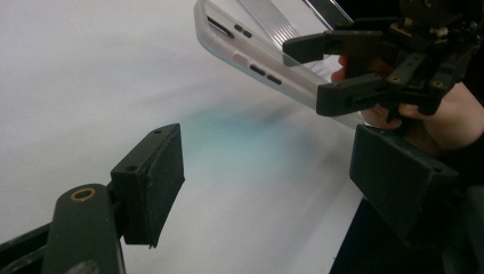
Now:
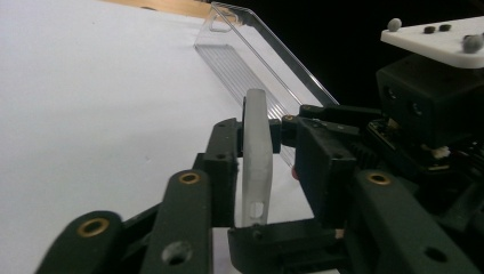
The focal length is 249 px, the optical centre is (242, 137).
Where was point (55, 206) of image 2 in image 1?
[107, 84]
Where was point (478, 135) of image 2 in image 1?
moved
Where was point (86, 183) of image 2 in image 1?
[127, 69]
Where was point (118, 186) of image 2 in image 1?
[155, 74]
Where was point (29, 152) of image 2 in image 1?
[71, 39]
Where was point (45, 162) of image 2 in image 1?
[87, 49]
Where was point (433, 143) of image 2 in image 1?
moved
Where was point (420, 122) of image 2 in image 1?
moved
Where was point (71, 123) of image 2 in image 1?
[100, 17]
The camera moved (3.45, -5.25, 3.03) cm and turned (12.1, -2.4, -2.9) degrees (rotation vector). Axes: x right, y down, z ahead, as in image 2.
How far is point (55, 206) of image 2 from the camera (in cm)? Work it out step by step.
In image 1: (107, 84)
Lens distortion: small
With the camera's turn undone = (107, 84) rotated by (-12.1, 2.4, 2.9) degrees = (125, 132)
Shift in y = 132 - 206 = -74 px
Pixels from centre = 132 - 137 = -5 px
Depth = (focal length * move down - pixels from centre * move ahead) / shift = (249 * (-5.25) - (-5) * 3.03) / (-74) = (-1307.25 - (-15.15)) / (-74) = -1292.1 / (-74) = 17.5 cm
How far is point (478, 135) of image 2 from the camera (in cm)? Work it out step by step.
In image 1: it moved, so can't triangulate
Depth by eye: about 12.1 cm
